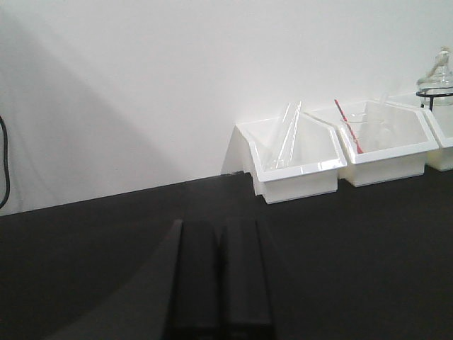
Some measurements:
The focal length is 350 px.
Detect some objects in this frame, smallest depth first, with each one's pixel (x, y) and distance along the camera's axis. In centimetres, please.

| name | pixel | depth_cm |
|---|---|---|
| white plastic bin | [398, 147] | 59.2 |
| glass jar | [435, 88] | 65.5 |
| white plastic bin | [318, 157] | 66.7 |
| black metal stand | [422, 93] | 66.9 |
| white plastic bin | [439, 120] | 71.9 |

